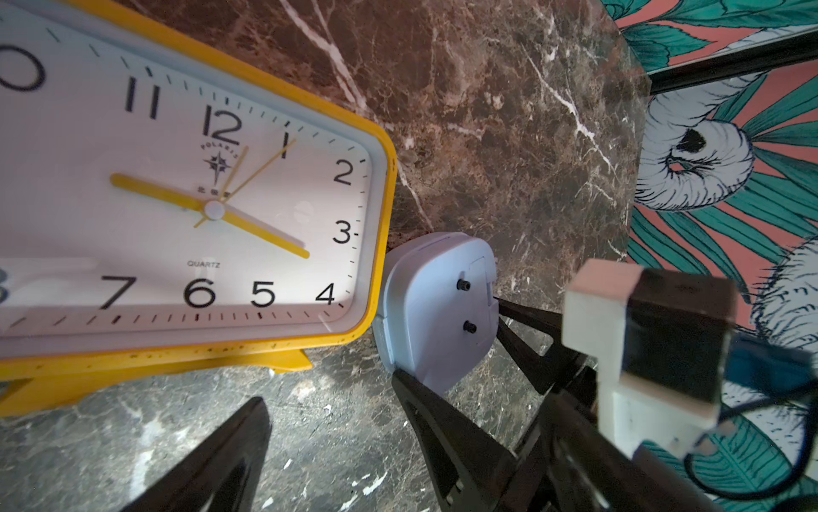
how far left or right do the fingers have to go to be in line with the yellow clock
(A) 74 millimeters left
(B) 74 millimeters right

(A)

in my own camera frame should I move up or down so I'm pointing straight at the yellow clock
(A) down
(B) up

(B)

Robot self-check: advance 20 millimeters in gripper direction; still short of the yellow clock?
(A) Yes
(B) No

(A)

